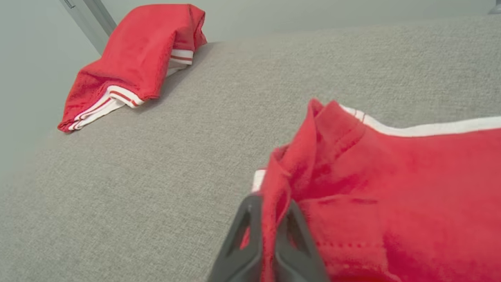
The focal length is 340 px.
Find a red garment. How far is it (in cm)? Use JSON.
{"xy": [156, 38], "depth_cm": 42.0}
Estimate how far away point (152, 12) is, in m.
0.490
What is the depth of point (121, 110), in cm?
43.2
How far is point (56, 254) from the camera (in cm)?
28.5
